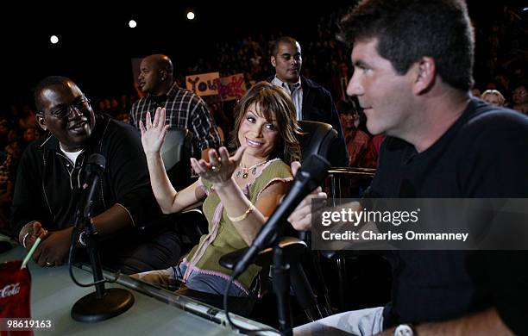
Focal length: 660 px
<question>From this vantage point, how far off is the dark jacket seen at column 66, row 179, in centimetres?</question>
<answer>About 229.8 cm.</answer>
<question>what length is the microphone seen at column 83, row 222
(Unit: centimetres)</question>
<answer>About 41.3 cm.</answer>
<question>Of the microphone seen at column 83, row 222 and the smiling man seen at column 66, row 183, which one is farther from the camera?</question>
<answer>The smiling man.</answer>
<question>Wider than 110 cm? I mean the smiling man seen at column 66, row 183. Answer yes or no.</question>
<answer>No.</answer>
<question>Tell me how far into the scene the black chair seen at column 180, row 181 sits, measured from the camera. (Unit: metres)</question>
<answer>About 2.592 m.</answer>
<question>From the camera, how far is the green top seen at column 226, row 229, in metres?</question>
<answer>About 1.991 m.</answer>
